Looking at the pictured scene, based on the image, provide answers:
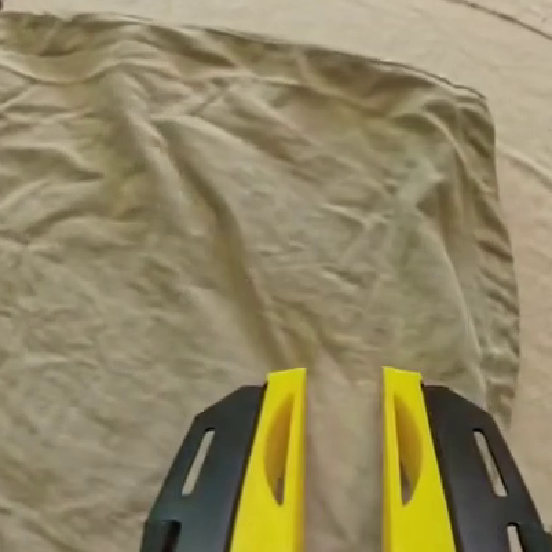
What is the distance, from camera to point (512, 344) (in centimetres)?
18.2

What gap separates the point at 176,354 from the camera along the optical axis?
18.7cm

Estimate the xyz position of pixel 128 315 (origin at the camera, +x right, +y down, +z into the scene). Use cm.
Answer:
(-7.7, 1.8, 19.5)

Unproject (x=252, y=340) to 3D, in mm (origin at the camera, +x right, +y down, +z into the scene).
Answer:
(-12, 31, 188)

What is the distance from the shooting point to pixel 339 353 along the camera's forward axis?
0.596ft

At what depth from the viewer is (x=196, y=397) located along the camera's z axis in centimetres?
17.8

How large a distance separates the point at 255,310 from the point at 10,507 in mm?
174

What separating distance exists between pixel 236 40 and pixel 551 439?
32.9 centimetres

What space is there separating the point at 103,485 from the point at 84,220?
143 millimetres

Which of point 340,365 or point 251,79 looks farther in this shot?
point 251,79

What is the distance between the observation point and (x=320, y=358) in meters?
0.181

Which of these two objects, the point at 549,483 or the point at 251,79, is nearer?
the point at 549,483

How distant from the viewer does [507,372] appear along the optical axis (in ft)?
0.580

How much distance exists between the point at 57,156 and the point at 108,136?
3.5cm

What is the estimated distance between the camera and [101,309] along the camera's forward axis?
0.644 feet

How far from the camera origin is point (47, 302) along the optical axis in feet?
0.650

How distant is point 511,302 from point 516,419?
67mm

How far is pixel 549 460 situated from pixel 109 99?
359 millimetres

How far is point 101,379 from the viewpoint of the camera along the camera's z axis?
0.601 feet

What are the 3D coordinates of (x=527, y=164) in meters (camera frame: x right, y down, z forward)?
(0.174, -0.090, 0.239)
